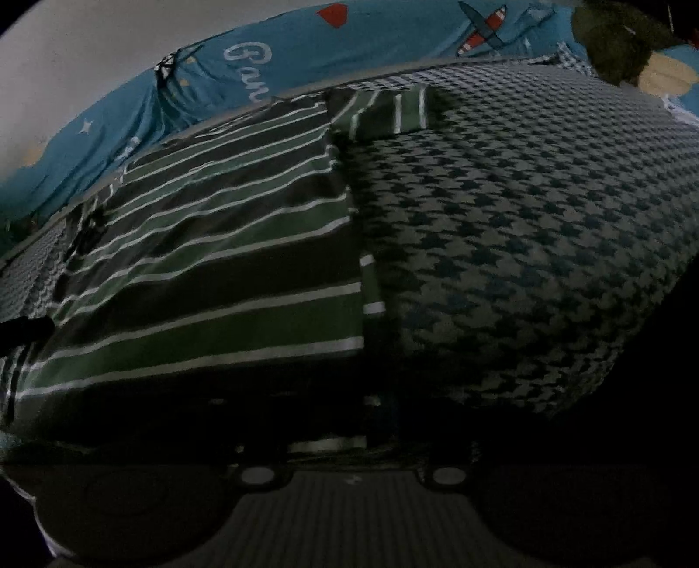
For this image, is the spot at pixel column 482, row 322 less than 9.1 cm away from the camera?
No.

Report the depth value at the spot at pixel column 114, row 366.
17.6 cm or so.

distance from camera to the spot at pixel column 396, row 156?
It's about 27.4 cm away.

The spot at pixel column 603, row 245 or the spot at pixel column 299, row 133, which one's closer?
Going with the spot at pixel column 603, row 245.

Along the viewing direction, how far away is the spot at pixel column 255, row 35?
Estimated at 41.5 cm.

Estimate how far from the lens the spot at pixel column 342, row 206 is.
The depth is 22.0 cm.

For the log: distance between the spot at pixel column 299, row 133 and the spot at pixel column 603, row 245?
It comes to 32.8 cm.

